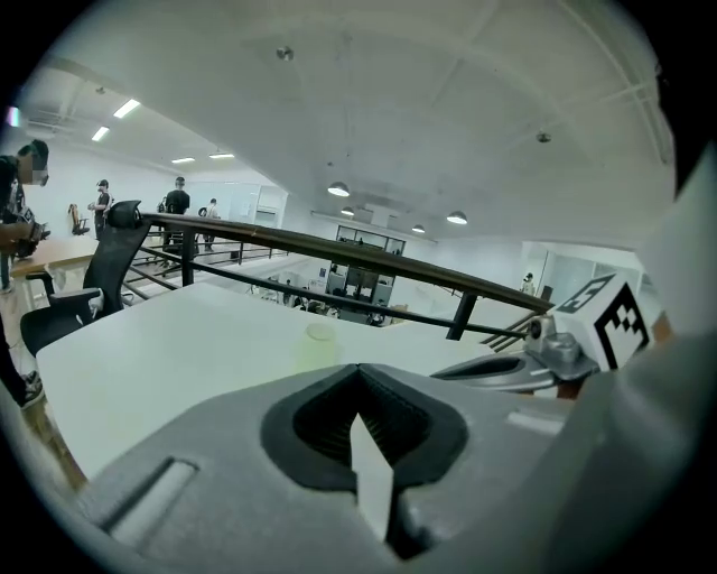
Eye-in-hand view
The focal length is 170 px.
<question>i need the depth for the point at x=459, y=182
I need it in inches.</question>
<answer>I'd say 151.0 inches.</answer>
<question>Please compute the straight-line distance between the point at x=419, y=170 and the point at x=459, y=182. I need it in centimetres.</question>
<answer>Approximately 117.7 centimetres.</answer>
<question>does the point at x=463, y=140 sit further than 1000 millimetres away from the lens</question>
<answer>Yes</answer>
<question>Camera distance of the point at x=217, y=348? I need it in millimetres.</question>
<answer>Its depth is about 286 millimetres.</answer>
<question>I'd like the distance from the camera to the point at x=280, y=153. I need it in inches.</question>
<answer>The depth is 114.6 inches.</answer>
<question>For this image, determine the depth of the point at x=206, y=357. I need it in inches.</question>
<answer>Somewhere near 9.9 inches.</answer>
